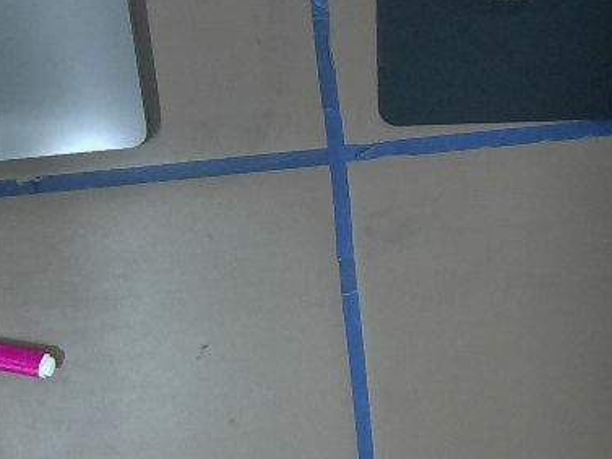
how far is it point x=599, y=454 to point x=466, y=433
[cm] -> 8.8 cm
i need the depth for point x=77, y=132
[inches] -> 17.7 in
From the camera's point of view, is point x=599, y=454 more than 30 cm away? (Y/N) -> Y
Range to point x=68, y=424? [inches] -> 19.3 in
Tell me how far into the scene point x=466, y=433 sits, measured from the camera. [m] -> 0.470 m
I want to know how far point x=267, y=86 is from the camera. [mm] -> 444 mm
